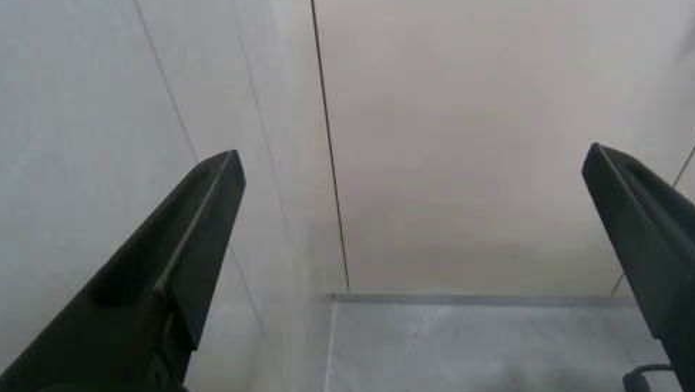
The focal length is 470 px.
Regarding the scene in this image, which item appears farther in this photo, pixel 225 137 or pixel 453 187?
pixel 453 187

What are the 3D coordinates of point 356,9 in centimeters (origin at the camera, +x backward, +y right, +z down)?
(-54.8, 1.2, -22.2)

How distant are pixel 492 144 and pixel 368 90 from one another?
0.20 metres

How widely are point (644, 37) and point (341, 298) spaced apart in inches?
24.93

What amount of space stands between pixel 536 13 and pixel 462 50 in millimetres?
96

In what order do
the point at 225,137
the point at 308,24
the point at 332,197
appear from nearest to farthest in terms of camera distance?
the point at 225,137 < the point at 308,24 < the point at 332,197

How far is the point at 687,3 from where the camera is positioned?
1.652 ft

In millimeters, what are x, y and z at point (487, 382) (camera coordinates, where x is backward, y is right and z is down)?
(-746, 229, 304)

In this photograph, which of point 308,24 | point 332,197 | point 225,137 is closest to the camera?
point 225,137

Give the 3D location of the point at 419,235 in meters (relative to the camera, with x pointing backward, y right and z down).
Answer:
(-0.826, 0.130, 0.071)

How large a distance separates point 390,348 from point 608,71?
1.792 feet

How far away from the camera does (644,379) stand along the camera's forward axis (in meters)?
0.52

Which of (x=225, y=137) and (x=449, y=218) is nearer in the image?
(x=225, y=137)

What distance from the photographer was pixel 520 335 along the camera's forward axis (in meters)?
0.80

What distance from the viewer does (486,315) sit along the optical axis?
82.8 cm

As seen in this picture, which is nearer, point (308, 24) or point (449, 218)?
point (308, 24)

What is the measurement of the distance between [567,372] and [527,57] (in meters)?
0.52

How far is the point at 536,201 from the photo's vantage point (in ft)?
2.44

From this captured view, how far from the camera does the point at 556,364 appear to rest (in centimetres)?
75.8

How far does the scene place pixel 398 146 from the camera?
2.241 feet

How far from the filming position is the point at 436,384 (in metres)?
0.75

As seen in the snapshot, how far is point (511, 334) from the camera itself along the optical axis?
2.628 ft

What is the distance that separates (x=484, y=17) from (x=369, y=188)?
31.6 cm
